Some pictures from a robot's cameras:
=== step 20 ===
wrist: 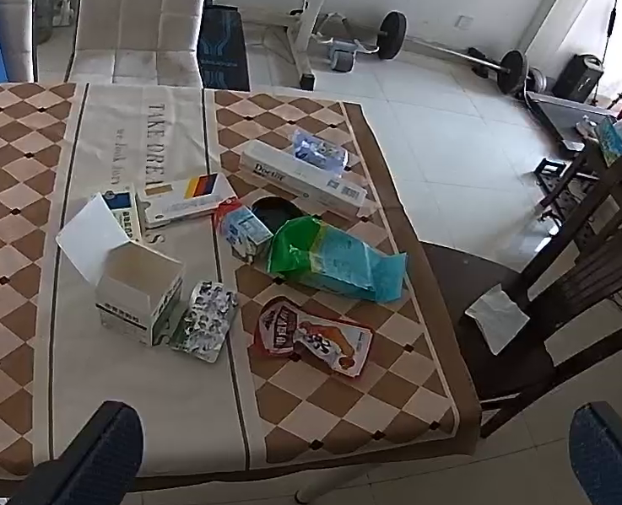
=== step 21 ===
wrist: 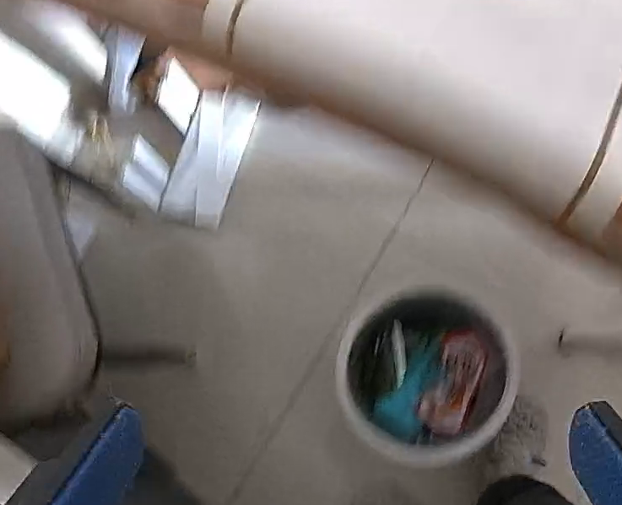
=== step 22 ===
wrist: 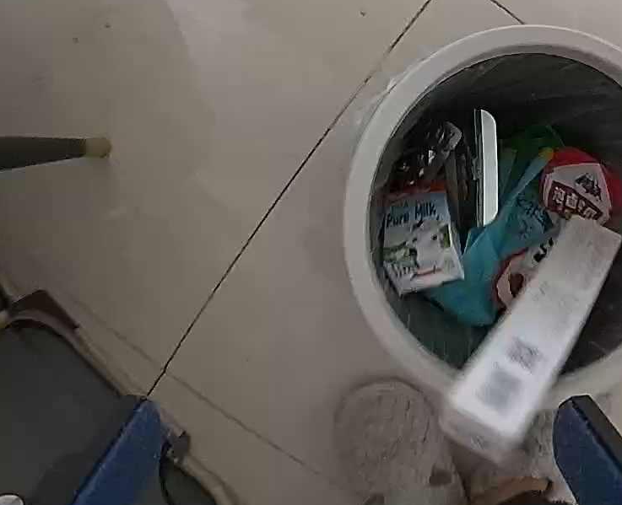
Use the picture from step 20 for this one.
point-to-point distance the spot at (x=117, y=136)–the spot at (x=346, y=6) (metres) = 2.2
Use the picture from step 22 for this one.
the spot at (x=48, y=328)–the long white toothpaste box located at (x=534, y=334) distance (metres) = 0.5
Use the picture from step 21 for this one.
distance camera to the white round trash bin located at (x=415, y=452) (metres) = 0.6
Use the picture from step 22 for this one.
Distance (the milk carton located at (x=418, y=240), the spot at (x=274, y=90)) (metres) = 0.3
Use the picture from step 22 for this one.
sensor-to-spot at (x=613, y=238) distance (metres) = 0.4
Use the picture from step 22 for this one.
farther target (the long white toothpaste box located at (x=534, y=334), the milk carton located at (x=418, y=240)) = milk carton
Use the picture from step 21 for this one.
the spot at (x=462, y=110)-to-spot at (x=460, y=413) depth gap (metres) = 0.5
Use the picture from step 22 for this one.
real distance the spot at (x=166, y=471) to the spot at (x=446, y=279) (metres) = 0.5
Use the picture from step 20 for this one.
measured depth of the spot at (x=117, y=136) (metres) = 0.8
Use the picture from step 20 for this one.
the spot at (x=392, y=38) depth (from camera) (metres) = 2.7
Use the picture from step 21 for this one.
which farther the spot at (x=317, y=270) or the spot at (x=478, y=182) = spot at (x=317, y=270)
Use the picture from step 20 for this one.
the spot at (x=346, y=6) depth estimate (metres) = 2.7
